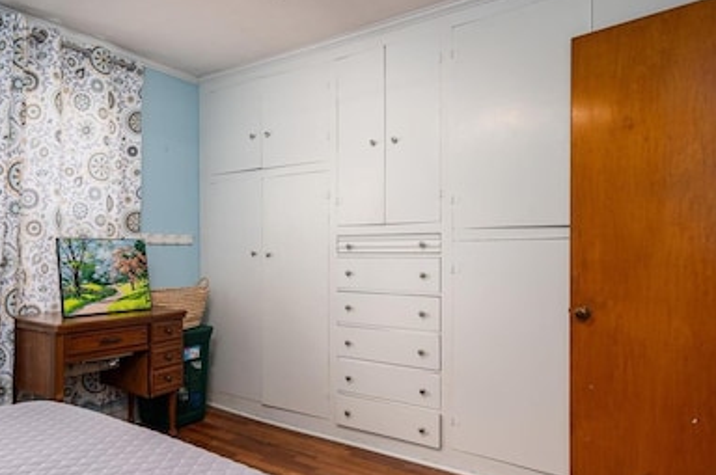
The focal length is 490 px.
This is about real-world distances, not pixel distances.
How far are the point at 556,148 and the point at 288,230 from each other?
1.71 meters

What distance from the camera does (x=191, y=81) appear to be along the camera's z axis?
150 inches

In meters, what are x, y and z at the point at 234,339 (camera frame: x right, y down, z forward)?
(-0.95, 0.78, 3.61)

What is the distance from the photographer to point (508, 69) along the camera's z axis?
2717 mm

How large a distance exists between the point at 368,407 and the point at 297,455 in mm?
522

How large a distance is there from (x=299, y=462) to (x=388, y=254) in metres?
1.34

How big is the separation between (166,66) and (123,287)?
1696 millimetres

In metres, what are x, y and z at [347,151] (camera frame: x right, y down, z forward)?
(-0.09, -0.54, 3.19)

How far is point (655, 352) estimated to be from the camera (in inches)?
86.7

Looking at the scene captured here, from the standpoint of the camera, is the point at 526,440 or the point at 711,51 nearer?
the point at 711,51

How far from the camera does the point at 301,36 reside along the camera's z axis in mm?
3184

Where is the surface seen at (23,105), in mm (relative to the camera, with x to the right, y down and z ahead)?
(-1925, -758, 2665)

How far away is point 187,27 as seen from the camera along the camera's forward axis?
2.97 metres

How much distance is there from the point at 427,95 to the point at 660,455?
2.07 meters

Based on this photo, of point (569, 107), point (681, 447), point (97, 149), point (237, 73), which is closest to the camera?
point (681, 447)

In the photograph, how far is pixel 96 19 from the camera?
2.83 meters

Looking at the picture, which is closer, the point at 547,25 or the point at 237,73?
the point at 547,25

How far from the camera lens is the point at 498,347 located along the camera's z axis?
266cm

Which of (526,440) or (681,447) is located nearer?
(681,447)

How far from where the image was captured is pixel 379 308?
3037mm

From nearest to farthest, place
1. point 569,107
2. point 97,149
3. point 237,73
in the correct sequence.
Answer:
point 569,107, point 97,149, point 237,73

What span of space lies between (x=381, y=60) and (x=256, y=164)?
1.13 meters

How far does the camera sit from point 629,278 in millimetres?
2273
